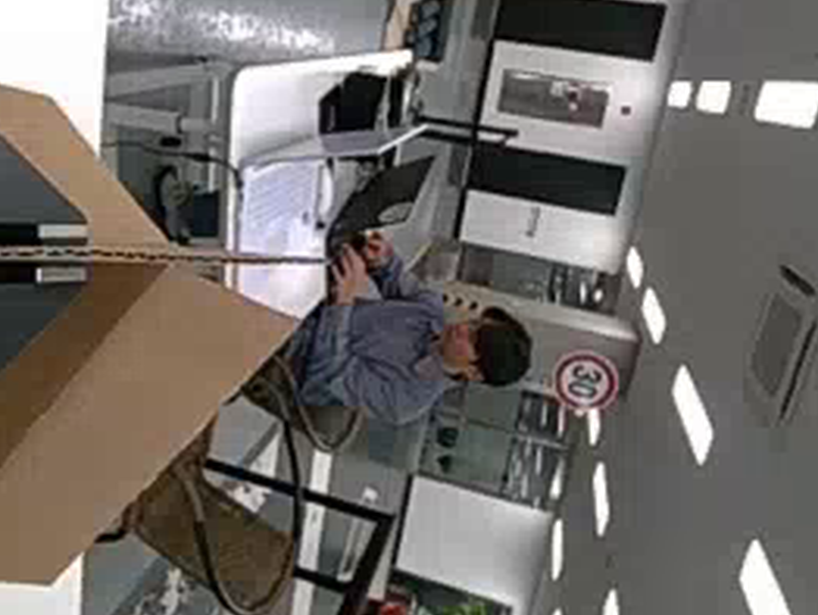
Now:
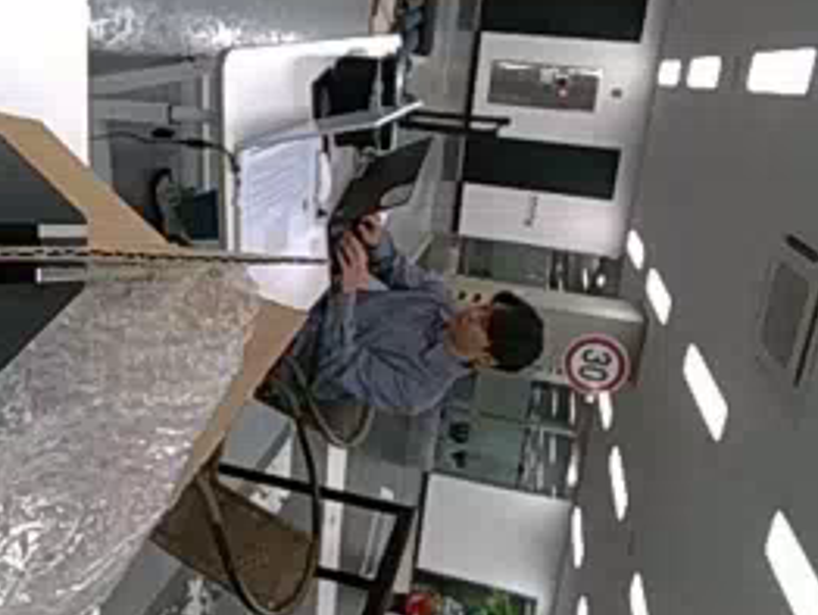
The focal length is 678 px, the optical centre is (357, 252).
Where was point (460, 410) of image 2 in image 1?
[449, 415]
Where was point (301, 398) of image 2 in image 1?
[290, 401]
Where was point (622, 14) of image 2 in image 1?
[637, 31]
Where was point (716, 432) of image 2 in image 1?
[701, 456]
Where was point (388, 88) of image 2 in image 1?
[395, 108]
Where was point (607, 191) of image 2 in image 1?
[610, 207]
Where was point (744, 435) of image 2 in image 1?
[728, 461]
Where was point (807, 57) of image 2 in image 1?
[815, 92]
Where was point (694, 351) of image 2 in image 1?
[685, 373]
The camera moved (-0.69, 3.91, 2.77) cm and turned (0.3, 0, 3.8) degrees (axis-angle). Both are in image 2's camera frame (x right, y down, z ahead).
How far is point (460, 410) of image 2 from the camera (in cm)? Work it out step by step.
In image 1: (449, 415)
Lens distortion: small
Without the rotation = (449, 415) rotated by (-0.3, 0, -3.8) degrees = (460, 412)
Shift in y = 412 - 410 = 2 px, too small to triangulate
Depth by eye ≈ 1162.9 cm
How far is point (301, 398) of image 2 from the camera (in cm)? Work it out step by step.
In image 1: (290, 401)
Lens distortion: small
Without the rotation = (290, 401) rotated by (-0.3, 0, -3.8) degrees = (300, 409)
Shift in y = 409 - 398 = 11 px
Pixels from centre = 409 - 252 = 157 px
Depth = (focal length · move down - pixels from centre · move ahead) / shift = (678 · 3.91 - 157 · 2.77) / 11 = (2650.98 - 434.89) / 11 = 2216.09 / 11 = 201.5 cm
